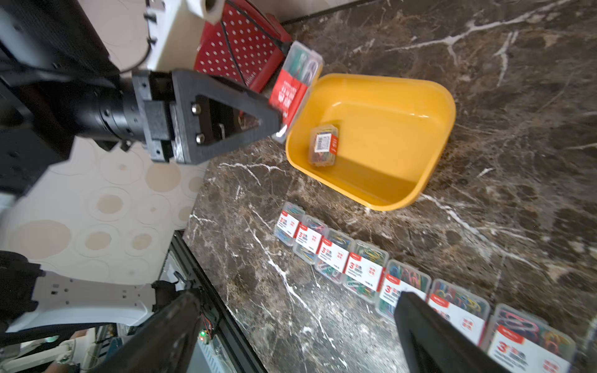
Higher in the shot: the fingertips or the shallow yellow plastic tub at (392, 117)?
the shallow yellow plastic tub at (392, 117)
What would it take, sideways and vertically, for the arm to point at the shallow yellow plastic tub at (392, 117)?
15.1 cm right / 2.9 cm up
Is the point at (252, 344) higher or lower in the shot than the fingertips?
lower
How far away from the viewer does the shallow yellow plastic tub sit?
33.7 cm
